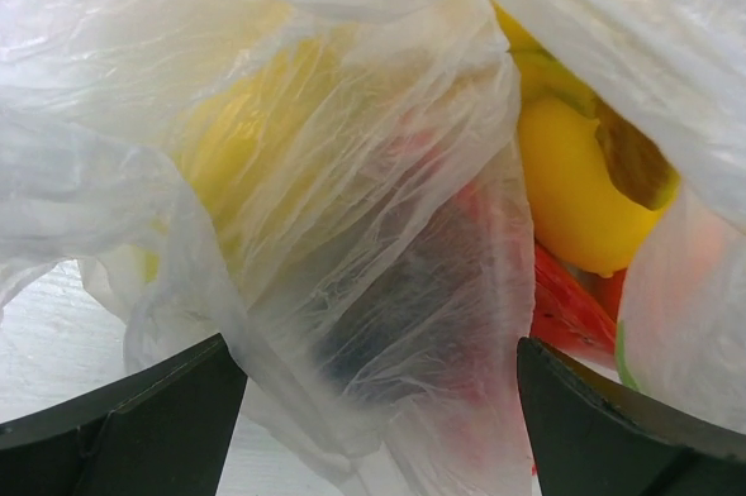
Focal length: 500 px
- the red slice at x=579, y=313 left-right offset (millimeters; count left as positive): -78
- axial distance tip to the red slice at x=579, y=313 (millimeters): 39
